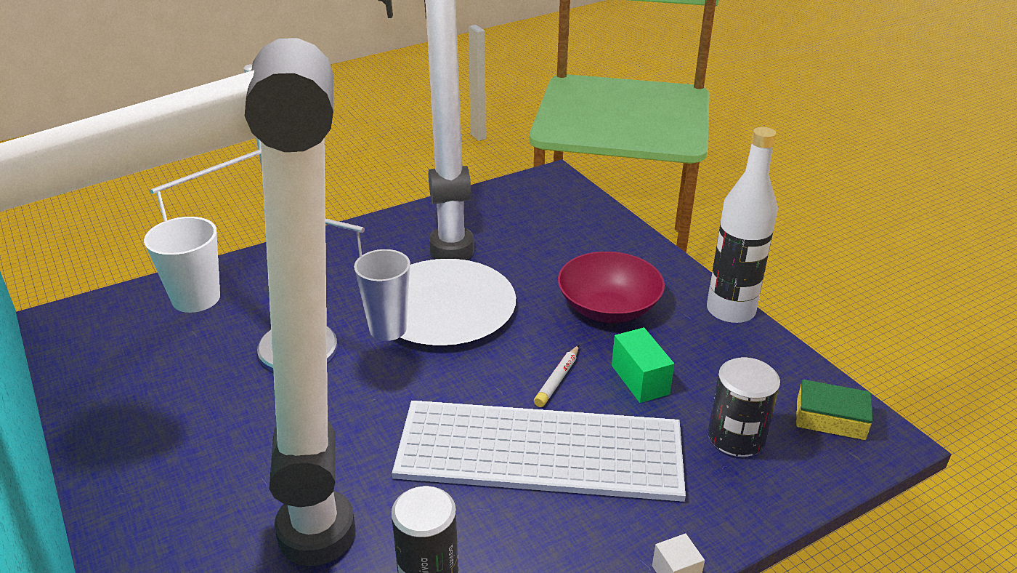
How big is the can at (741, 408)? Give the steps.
True span ≈ 12.6 cm
Edges: (730, 455), (754, 359)
Span in the image = sqrt((754 - 730)^2 + (455 - 359)^2) = 99 px
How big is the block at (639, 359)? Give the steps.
True span ≈ 10.4 cm
Edges: (620, 334), (666, 395)
Span in the image = sqrt((666 - 620)^2 + (395 - 334)^2) = 76 px
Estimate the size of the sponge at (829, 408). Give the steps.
True span ≈ 9.4 cm
Edges: (797, 403), (872, 416)
Span in the image = sqrt((872 - 797)^2 + (416 - 403)^2) = 76 px
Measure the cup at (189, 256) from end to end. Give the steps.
True span ≈ 10.6 cm
Edges: (172, 219), (212, 305)
Span in the image = sqrt((212 - 172)^2 + (305 - 219)^2) = 95 px
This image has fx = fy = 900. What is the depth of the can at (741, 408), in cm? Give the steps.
Depth = focal length * true span / span in the image = 900 * 12.6 / 99 = 114.5 cm
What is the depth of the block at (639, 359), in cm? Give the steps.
Depth = focal length * true span / span in the image = 900 * 10.4 / 76 = 123.2 cm
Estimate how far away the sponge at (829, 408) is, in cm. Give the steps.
Depth = focal length * true span / span in the image = 900 * 9.4 / 76 = 111.3 cm
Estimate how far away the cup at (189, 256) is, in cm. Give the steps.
Depth = focal length * true span / span in the image = 900 * 10.6 / 95 = 100.4 cm
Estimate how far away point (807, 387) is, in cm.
120.2
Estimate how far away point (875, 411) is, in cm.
121.7
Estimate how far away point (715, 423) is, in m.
1.14
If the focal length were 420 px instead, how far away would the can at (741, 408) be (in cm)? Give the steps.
Depth = focal length * true span / span in the image = 420 * 12.6 / 99 = 53.5 cm
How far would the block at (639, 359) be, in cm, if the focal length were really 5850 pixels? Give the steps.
Depth = focal length * true span / span in the image = 5850 * 10.4 / 76 = 800.5 cm
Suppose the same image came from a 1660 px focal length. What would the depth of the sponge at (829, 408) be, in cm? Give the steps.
Depth = focal length * true span / span in the image = 1660 * 9.4 / 76 = 205.3 cm
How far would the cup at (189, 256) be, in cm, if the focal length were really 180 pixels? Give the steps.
Depth = focal length * true span / span in the image = 180 * 10.6 / 95 = 20.1 cm
